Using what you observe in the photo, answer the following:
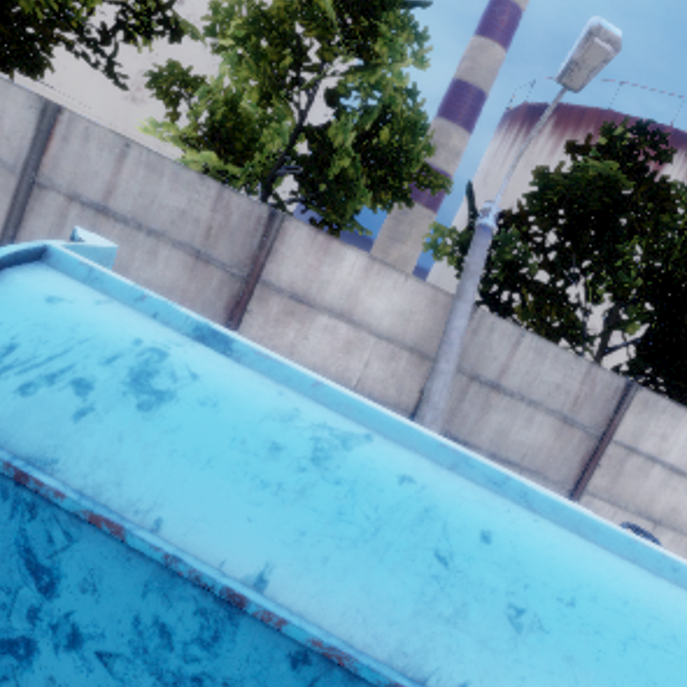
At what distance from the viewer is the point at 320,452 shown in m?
3.66

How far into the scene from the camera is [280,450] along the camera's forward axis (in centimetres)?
361

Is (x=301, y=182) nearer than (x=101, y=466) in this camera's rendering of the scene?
No

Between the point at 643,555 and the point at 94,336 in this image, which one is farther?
the point at 94,336

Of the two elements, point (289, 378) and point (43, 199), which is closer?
point (289, 378)

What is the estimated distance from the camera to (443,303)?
10618 millimetres

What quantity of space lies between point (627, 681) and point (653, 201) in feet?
52.1

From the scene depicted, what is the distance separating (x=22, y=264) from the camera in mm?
4502

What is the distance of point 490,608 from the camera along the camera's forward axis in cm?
312

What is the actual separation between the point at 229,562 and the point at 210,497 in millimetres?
322

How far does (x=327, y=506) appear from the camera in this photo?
11.2 ft

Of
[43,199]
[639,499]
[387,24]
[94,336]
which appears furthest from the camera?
[387,24]

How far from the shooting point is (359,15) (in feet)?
50.9

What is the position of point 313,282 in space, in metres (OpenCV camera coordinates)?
(-0.38, -0.76, 10.38)

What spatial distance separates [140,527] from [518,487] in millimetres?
1912

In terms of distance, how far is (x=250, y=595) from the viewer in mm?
3113

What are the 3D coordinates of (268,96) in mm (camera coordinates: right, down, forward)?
(-1507, -5091, 16791)

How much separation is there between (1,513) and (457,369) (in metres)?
7.96

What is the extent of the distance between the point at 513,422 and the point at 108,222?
20.4 feet

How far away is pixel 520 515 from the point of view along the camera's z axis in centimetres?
369

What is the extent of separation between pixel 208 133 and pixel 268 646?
14.1 metres

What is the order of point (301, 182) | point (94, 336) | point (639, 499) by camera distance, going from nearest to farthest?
point (94, 336) < point (639, 499) < point (301, 182)

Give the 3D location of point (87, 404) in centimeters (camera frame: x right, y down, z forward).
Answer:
(-122, 31, 367)
